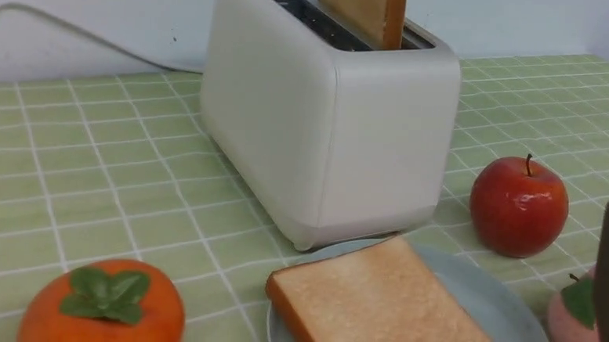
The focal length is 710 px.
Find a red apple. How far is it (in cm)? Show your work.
Position in the image: (518, 200)
Edge pixels: (478, 176), (555, 237)
Size in the image = sqrt((555 - 478)^2 + (237 - 176)^2) = 98 px
Physical size ≈ 7.8 cm
Depth = focal length * physical size / size in the image = 710 * 7.8 / 98 = 56.5 cm
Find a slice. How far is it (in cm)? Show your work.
Position in the image: (365, 294)
Edge pixels: (266, 289), (447, 289)
Size in the image = 447 - 266 = 181 px
Physical size ≈ 11.9 cm
Depth = focal length * physical size / size in the image = 710 * 11.9 / 181 = 46.7 cm
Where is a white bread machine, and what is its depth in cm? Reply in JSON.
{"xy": [327, 110], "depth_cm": 47.7}
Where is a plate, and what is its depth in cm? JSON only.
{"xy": [494, 306], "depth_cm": 51.0}
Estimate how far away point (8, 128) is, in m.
0.600
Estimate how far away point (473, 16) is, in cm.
100.6
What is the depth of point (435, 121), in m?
0.533
